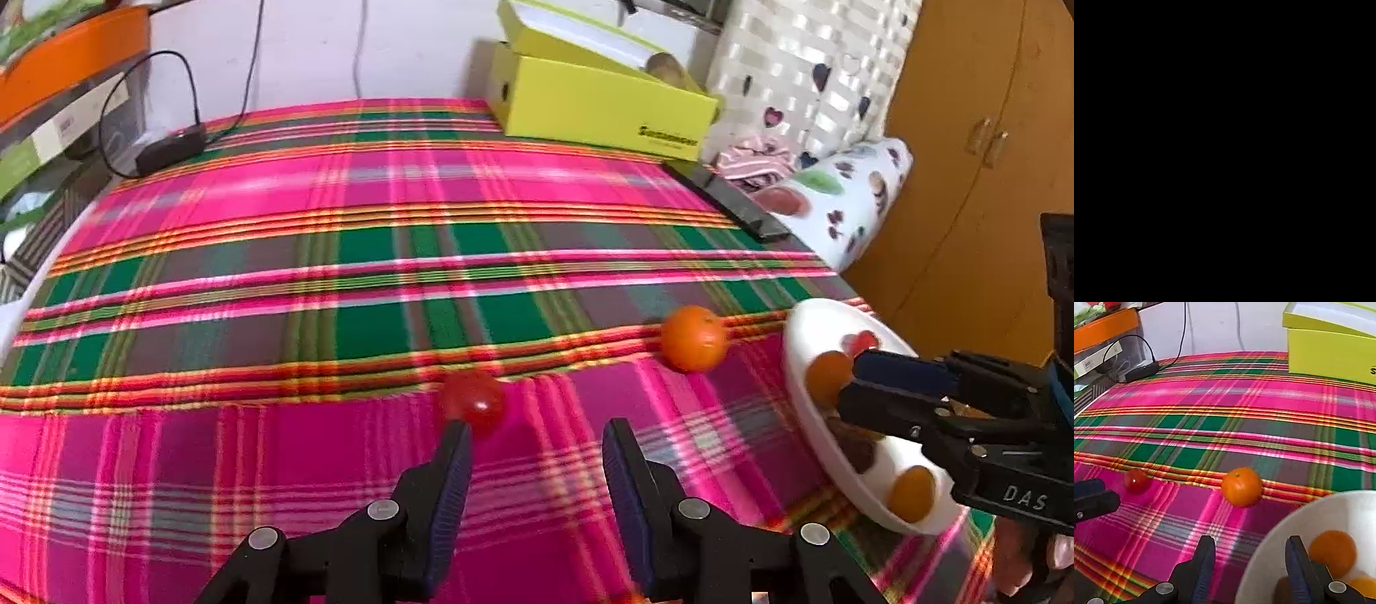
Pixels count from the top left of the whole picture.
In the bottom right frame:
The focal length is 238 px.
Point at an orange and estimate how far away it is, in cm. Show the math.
Position in the image: (1241, 485)
Opposite edges: (1224, 498), (1260, 477)
Size in the image = √((1260 - 1224)² + (498 - 477)²) = 42 px
Actual size ≈ 3.6 cm
Distance = focal length · actual size / size in the image = 238 · 3.6 / 42 = 20.4 cm
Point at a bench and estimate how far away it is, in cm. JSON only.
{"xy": [1211, 424], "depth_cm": 32.6}
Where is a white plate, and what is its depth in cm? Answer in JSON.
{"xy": [1373, 505], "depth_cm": 17.5}
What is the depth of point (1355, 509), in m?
0.18
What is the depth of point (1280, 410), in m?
0.33
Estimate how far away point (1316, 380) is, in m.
0.41
